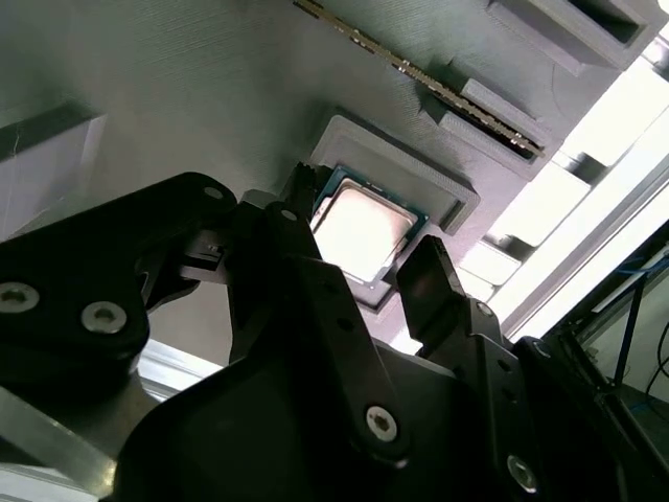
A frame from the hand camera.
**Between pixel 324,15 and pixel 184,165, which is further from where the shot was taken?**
pixel 184,165

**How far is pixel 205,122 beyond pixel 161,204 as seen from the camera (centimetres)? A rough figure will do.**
5cm

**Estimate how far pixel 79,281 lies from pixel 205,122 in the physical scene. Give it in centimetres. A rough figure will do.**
9cm

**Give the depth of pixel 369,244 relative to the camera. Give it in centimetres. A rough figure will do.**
15cm

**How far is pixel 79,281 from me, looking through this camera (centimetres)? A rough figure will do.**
7cm

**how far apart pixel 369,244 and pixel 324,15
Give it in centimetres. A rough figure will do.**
7cm

